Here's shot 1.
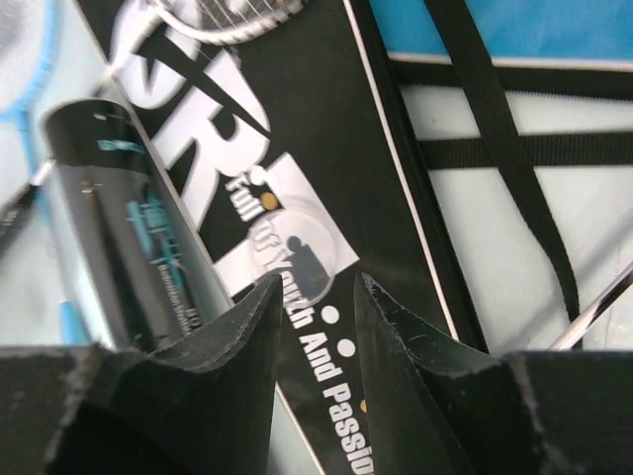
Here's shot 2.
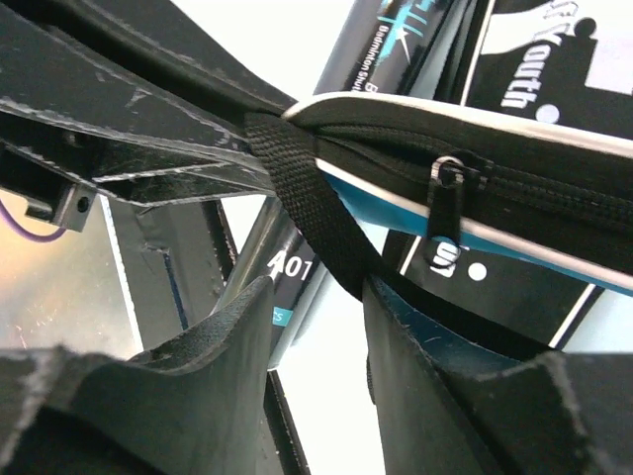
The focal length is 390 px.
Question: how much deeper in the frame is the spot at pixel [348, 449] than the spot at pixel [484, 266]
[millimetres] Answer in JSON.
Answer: {"result_mm": 69}

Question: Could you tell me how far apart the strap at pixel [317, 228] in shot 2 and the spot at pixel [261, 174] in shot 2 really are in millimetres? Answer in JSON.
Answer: {"result_mm": 26}

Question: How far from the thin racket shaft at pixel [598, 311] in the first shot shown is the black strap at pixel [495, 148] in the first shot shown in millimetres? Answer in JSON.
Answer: {"result_mm": 100}

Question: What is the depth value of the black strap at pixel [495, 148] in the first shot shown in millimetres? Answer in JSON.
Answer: {"result_mm": 220}

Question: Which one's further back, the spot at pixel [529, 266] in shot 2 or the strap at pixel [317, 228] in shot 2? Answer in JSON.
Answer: {"result": "spot at pixel [529, 266] in shot 2"}

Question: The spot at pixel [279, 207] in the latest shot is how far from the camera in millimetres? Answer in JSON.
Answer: {"result_mm": 276}

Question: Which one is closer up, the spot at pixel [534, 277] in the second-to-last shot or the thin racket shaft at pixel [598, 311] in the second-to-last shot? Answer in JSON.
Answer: {"result": "thin racket shaft at pixel [598, 311] in the second-to-last shot"}

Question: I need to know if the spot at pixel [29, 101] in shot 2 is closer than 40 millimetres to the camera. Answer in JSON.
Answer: {"result": false}

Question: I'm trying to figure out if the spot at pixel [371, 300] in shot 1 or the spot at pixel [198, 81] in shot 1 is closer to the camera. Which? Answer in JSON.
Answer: {"result": "spot at pixel [371, 300] in shot 1"}

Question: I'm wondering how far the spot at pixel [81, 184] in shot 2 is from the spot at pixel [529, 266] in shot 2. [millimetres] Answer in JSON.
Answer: {"result_mm": 232}

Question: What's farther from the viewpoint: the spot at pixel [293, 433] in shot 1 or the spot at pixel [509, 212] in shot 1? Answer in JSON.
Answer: {"result": "spot at pixel [293, 433] in shot 1"}

